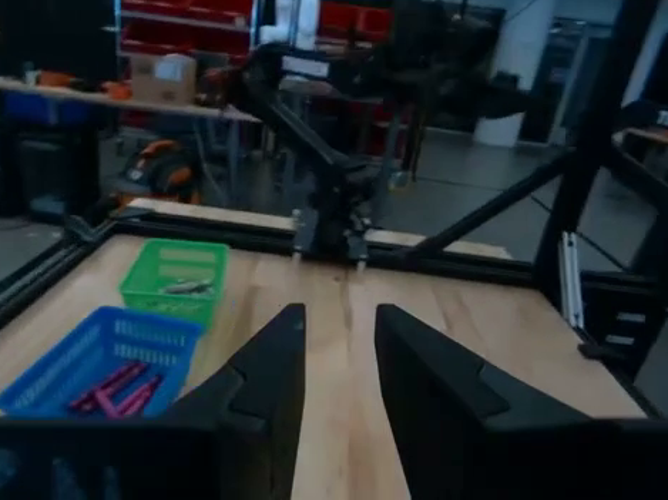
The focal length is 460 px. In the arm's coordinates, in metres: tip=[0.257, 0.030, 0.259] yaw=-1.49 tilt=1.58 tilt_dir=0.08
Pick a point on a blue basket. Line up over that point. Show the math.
Blue basket: pixel (121, 335)
Where the gripper would land: below the image
Offset right in the image ≈ -0.179 m
Offset up in the image ≈ 0.317 m
Image right, in the arm's axes = (cos(yaw), sin(yaw)) = (cos(-1.49), sin(-1.49)) = (0.081, -0.997)
Image up, in the arm's axes = (-sin(yaw), cos(yaw)) = (0.997, 0.081)
Move = offset right × image right + offset up × image up = -0.179 × (0.081, -0.997) + 0.317 × (0.997, 0.081) = (0.302, 0.204) m
New position = tip + move = (0.257, 0.030) + (0.302, 0.204) = (0.559, 0.234) m
Distance to move = √(0.302² + 0.204²) = 0.364 m
Lined up before the move (within 0.02 m)? 0.364 ≥ 0.02, so no
